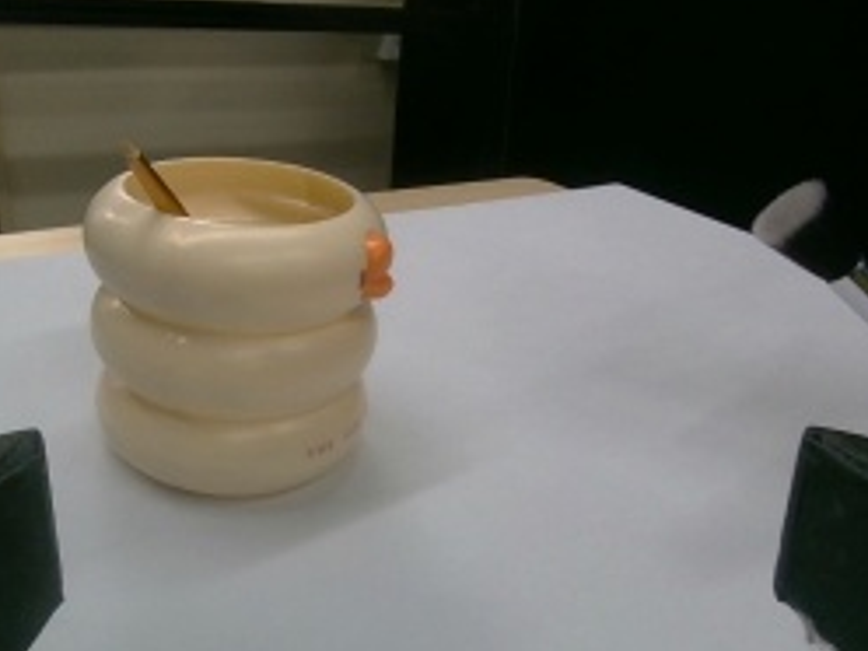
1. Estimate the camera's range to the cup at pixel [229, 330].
Somewhere near 23.4 cm.
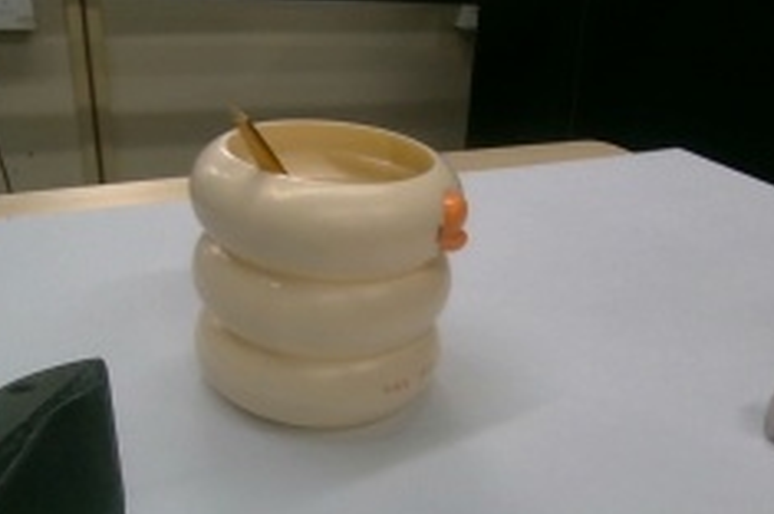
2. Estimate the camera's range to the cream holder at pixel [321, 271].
Somewhere near 24.2 cm.
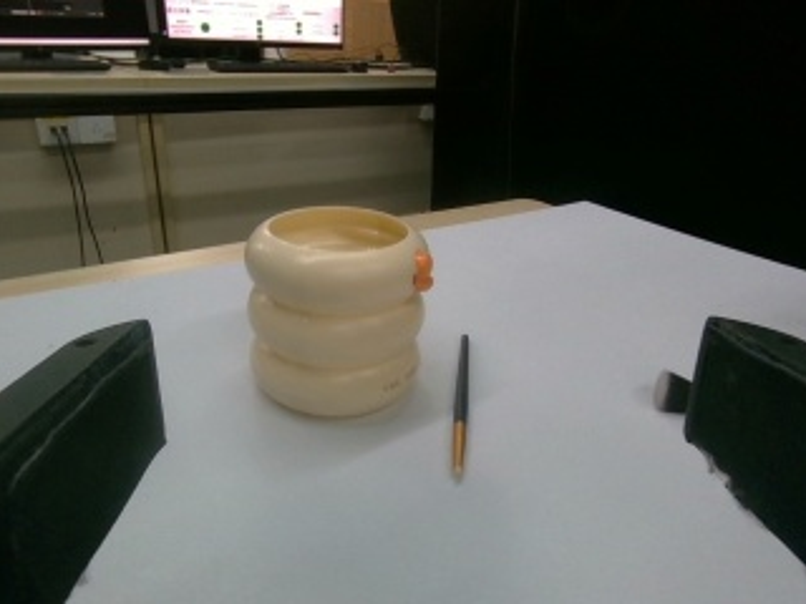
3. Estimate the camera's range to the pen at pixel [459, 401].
Somewhere near 32.3 cm.
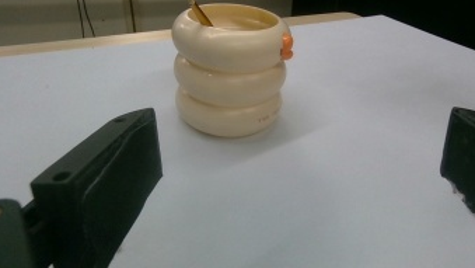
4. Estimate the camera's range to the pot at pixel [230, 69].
Somewhere near 23.6 cm.
